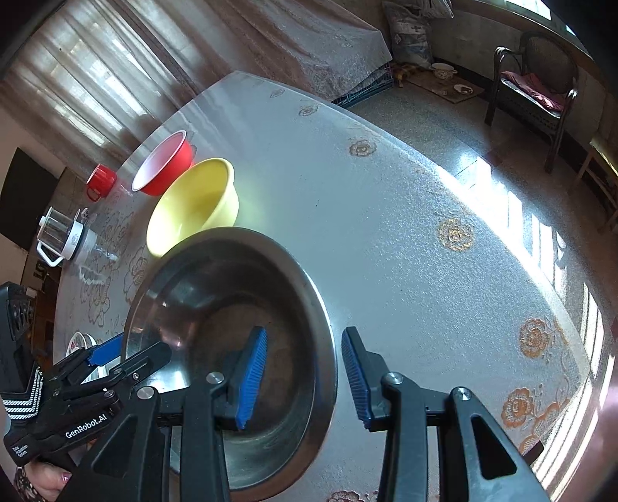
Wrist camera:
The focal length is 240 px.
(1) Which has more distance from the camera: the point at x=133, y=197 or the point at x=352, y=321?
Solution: the point at x=133, y=197
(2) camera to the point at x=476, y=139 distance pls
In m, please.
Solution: 1.005m
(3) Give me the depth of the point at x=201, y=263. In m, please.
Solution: 0.162m
